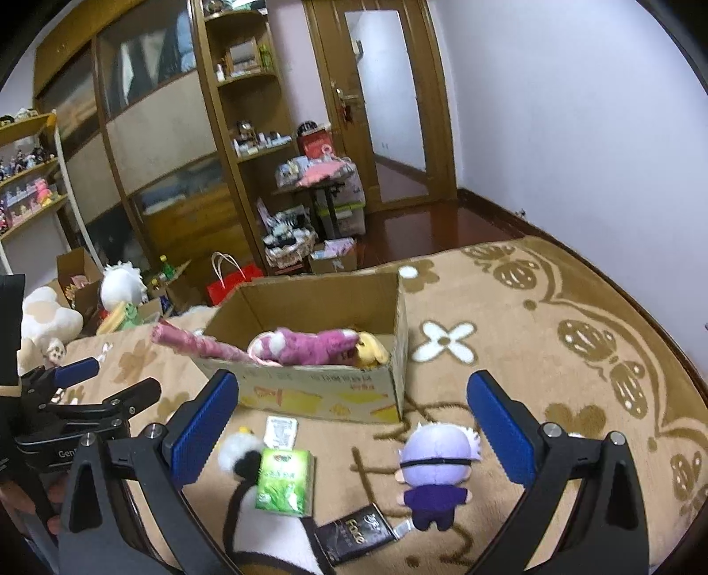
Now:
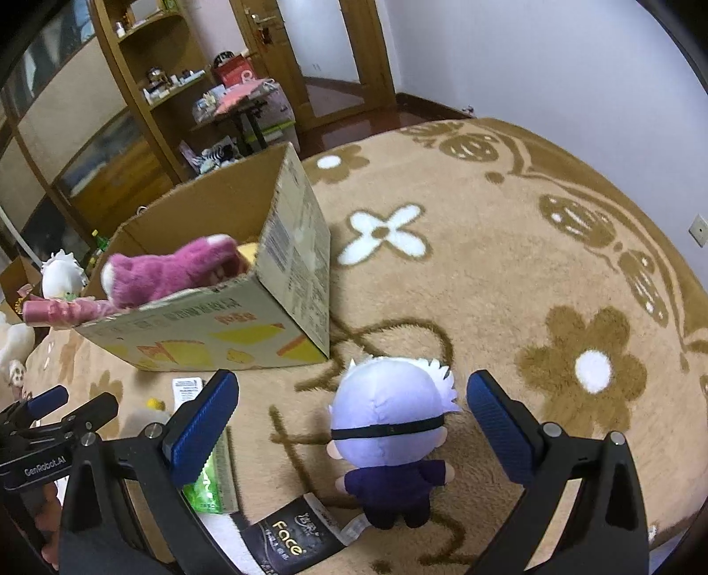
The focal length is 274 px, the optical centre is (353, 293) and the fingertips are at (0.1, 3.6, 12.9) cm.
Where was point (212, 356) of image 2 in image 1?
[318, 406]
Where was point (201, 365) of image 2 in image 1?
[301, 410]
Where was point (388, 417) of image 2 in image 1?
[443, 453]
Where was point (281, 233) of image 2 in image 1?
[398, 342]
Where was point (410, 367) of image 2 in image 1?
[456, 429]
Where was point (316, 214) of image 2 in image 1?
[405, 322]
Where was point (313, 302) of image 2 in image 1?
[401, 384]
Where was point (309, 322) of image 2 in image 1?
[398, 396]
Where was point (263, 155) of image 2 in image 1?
[380, 275]
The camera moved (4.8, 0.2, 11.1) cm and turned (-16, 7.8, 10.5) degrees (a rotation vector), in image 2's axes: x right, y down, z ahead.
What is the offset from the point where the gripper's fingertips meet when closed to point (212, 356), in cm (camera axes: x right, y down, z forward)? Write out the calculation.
In image 1: (318, 406)
Lens distortion: too large to triangulate
Estimated depth ≈ 18.8 cm
Right of the camera ≈ -10.9 cm
Down from the camera ≈ 4.8 cm
Offset = (right, down, depth) − fingertips = (-10.9, 4.8, 18.8) − (0.1, 3.6, 12.9) = (-11.0, 1.2, 5.9) cm
Between the fingers? no
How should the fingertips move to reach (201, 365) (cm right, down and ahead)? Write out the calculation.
In image 1: (301, 410)
Lens distortion: too large to triangulate
Estimated depth ≈ 20.5 cm
Right of the camera ≈ -13.1 cm
Down from the camera ≈ 6.2 cm
Offset = (right, down, depth) − fingertips = (-13.1, 6.2, 20.5) − (0.1, 3.6, 12.9) = (-13.2, 2.6, 7.6) cm
Between the fingers? no
